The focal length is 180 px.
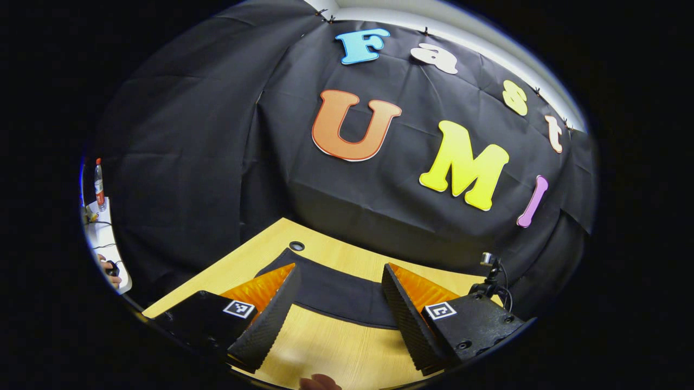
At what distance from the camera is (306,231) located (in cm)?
66.2

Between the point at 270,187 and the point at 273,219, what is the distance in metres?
0.171

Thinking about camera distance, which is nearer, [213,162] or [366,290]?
[366,290]

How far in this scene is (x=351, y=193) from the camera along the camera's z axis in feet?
2.049

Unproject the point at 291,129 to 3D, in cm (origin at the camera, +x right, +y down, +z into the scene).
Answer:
(-21.3, -30.9, 61.0)

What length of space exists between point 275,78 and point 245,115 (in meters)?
0.237

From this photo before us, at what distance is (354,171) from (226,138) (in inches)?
21.60

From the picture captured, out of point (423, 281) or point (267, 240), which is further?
point (267, 240)

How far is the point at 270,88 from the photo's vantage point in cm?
56.0

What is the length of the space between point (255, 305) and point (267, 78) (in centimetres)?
89.0

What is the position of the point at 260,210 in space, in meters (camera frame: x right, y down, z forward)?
(-0.403, 0.063, 0.750)

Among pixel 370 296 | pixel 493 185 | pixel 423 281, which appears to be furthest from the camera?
pixel 493 185

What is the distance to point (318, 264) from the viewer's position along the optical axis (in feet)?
1.581

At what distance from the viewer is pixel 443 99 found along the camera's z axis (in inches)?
18.78

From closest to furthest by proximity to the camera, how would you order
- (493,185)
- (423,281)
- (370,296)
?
(423,281) < (370,296) < (493,185)

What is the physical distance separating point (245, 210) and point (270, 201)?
0.538 feet

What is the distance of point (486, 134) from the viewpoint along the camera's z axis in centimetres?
46.4

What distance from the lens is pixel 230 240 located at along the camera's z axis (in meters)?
0.701

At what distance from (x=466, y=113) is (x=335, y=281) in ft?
2.638

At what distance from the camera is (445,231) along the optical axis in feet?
1.902

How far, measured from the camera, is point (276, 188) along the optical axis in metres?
0.699

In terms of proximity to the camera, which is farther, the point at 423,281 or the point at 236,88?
the point at 236,88

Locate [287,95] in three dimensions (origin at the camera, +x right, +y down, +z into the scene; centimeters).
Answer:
(-24.0, -48.7, 56.7)
